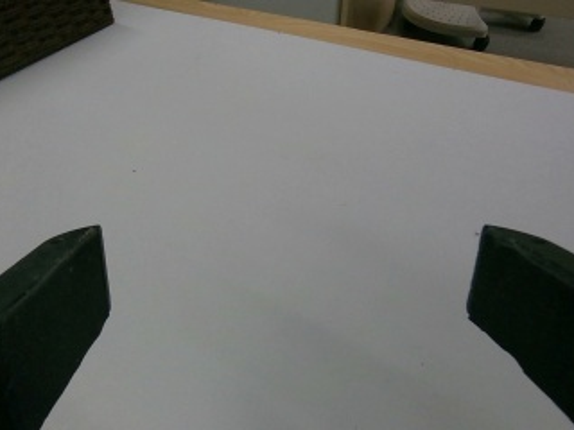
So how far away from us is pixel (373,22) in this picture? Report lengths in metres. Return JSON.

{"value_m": 1.669}

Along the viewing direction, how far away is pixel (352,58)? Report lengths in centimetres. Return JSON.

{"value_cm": 41.3}

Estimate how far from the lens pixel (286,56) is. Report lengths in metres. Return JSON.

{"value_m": 0.419}

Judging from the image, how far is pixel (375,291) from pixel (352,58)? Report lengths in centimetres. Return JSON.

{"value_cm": 28.2}

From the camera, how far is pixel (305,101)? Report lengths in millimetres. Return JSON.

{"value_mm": 358}

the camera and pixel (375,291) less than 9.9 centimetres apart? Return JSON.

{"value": false}

